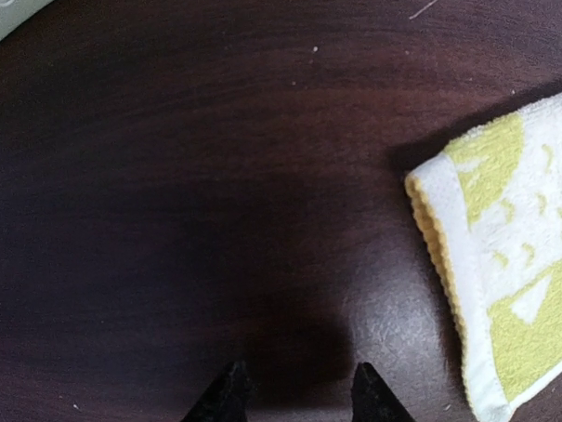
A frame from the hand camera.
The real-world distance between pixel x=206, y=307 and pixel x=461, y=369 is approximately 9.9cm.
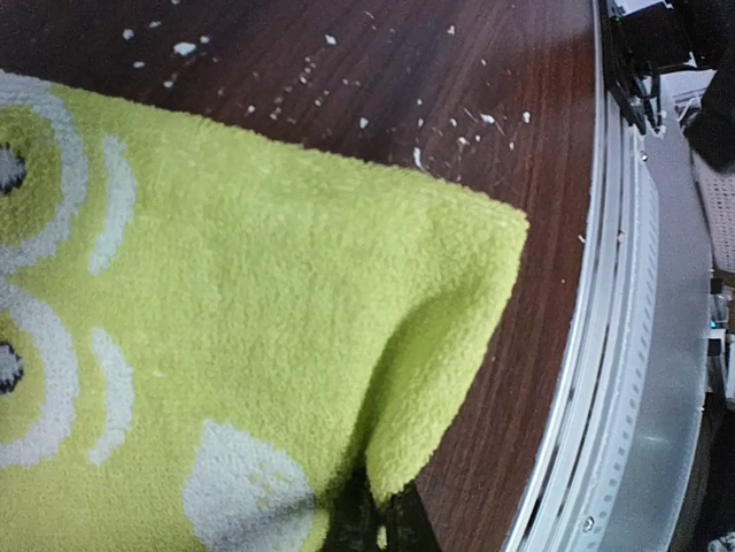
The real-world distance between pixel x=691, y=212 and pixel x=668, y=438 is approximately 32.2cm.
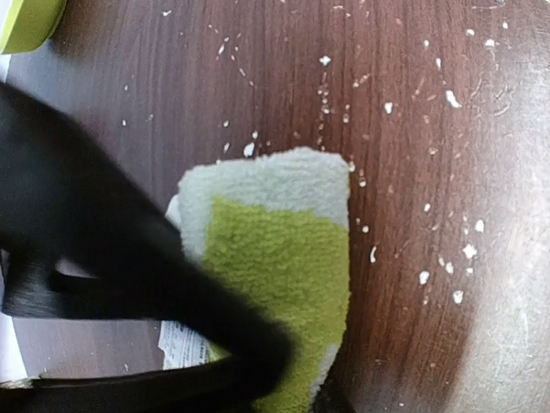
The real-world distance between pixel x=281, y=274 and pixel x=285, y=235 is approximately 0.9cm.
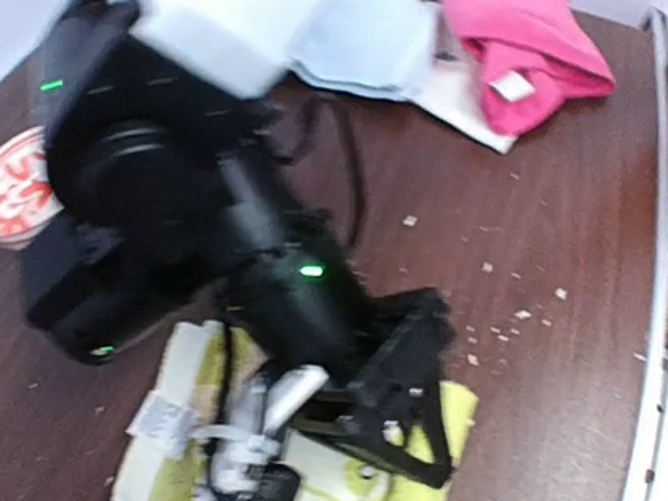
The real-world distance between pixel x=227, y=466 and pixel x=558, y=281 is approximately 25.2cm.
